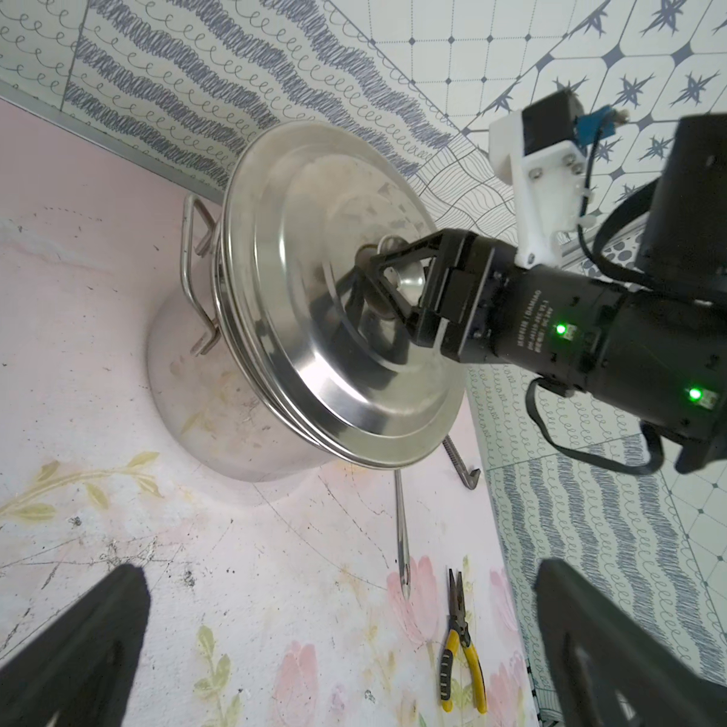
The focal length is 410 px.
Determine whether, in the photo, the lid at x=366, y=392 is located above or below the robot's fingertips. above
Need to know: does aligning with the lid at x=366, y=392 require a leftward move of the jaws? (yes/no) no
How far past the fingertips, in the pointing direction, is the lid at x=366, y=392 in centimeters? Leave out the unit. 18.9
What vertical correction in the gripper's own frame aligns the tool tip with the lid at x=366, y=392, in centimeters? down 6.8
